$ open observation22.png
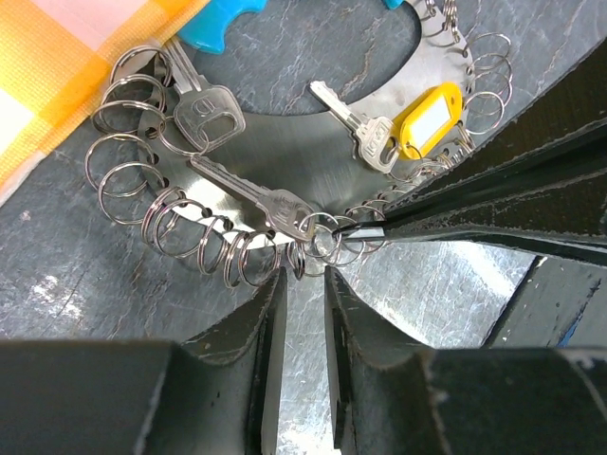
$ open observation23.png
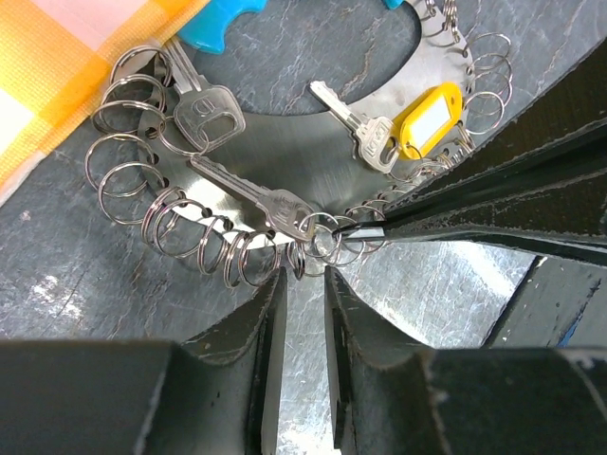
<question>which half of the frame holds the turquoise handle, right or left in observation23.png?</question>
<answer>Left.</answer>
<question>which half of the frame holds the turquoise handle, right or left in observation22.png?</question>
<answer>Left.</answer>
